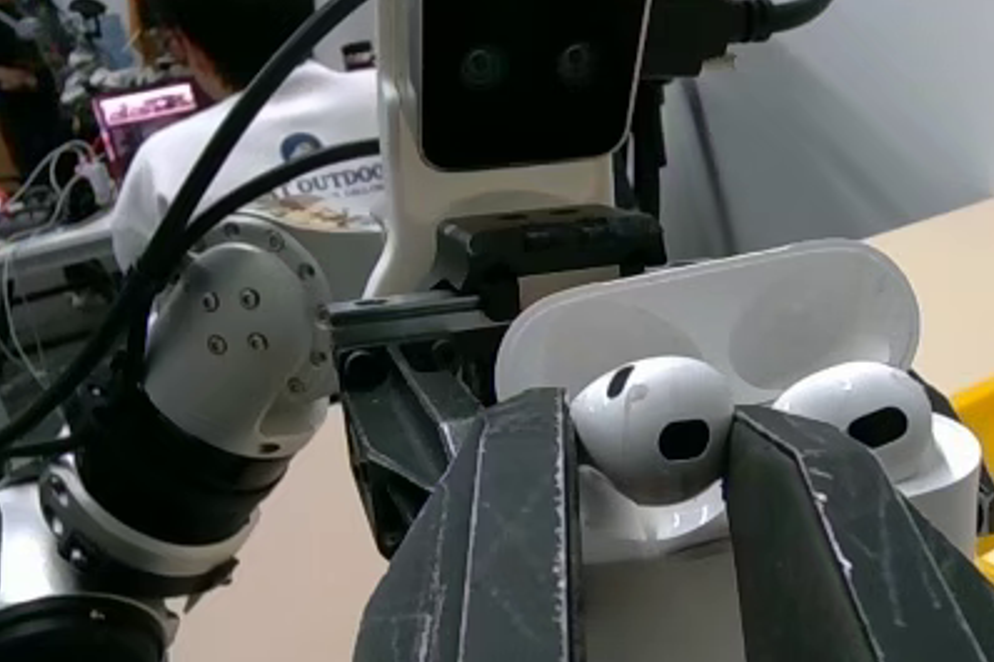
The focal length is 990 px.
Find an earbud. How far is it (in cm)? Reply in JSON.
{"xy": [648, 430], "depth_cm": 9.5}
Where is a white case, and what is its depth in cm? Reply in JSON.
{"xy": [665, 640], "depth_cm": 11.5}
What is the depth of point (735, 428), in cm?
9.6
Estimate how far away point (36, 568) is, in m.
0.296
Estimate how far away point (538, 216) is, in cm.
18.6
